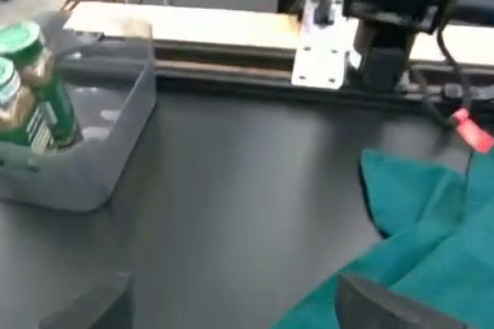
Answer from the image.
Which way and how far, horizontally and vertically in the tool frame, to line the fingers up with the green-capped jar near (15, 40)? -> 16.0 centimeters left; 7.7 centimeters up
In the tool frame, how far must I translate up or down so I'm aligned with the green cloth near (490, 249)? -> 4.7 centimeters down
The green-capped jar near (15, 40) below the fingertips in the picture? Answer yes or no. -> no
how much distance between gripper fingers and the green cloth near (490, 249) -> roughly 21.4 centimeters
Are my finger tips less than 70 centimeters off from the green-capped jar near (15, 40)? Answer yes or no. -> yes
